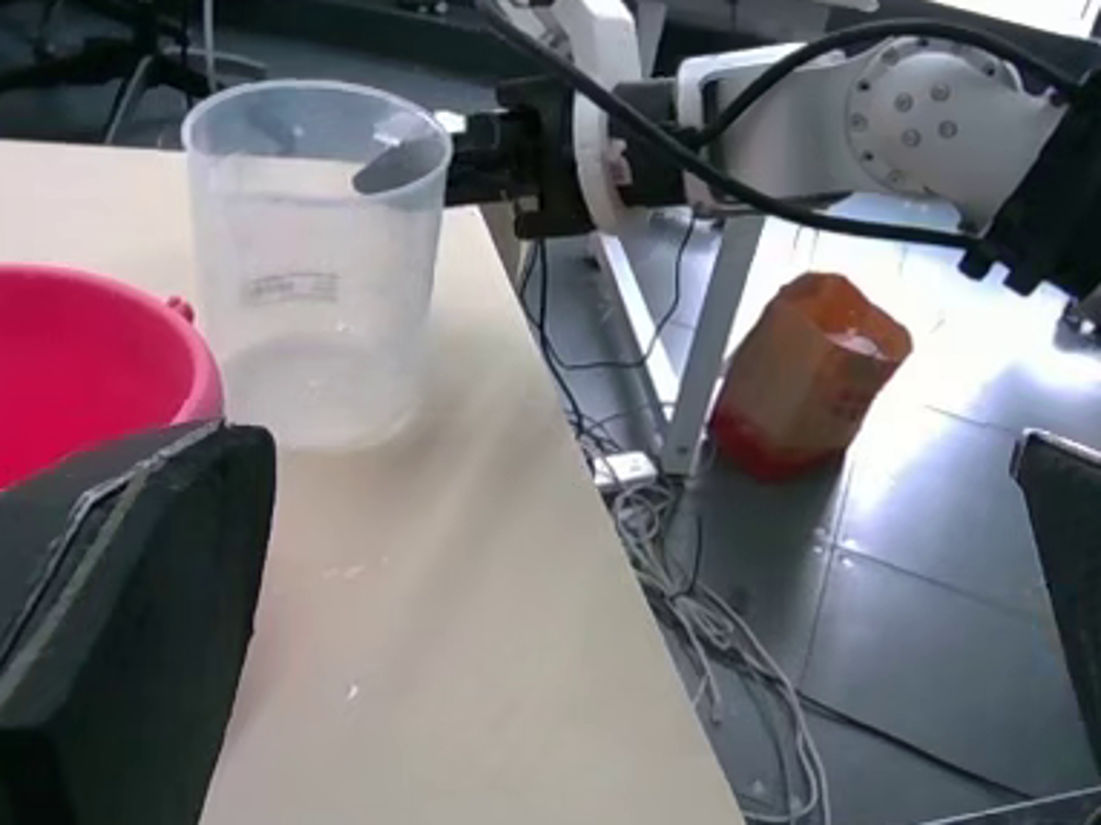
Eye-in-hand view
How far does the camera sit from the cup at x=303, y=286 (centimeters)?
approx. 38.3 cm
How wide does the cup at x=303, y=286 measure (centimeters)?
approx. 8.0 cm
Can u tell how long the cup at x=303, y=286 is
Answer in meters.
approx. 0.133 m
